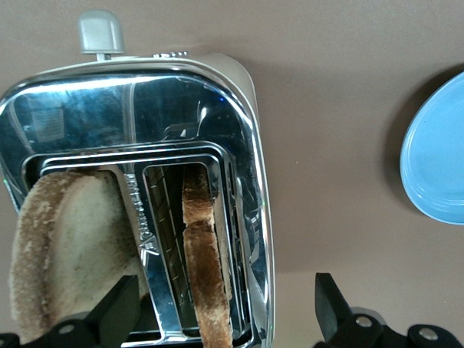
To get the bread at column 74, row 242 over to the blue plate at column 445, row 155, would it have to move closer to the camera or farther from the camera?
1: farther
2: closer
1: farther

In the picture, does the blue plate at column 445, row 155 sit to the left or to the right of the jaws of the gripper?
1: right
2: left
1: right

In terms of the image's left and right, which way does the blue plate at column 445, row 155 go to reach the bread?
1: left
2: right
1: left

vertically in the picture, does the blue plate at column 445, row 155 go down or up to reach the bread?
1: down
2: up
1: down

